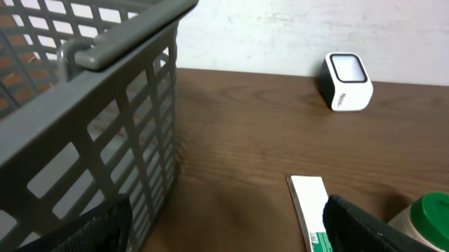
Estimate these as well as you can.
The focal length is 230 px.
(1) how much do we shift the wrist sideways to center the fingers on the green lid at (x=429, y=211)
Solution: right: 23.4 cm
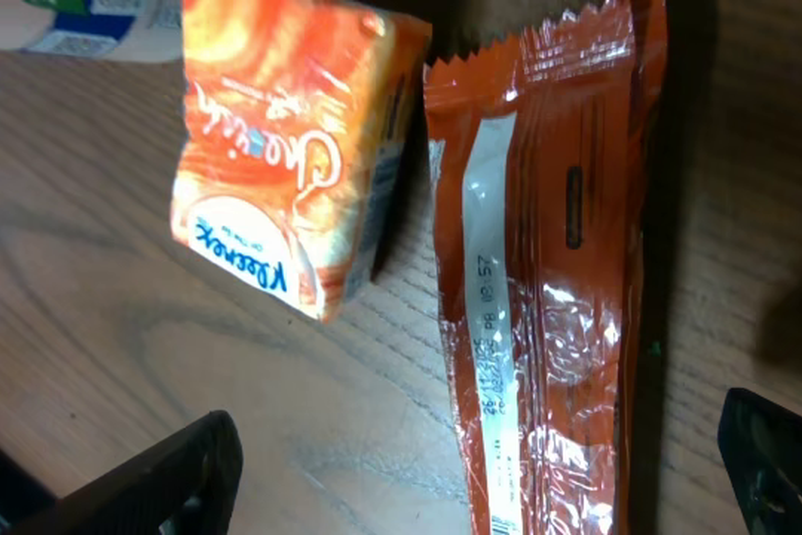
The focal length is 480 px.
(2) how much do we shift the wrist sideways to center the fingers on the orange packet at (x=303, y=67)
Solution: left: 3.4 cm
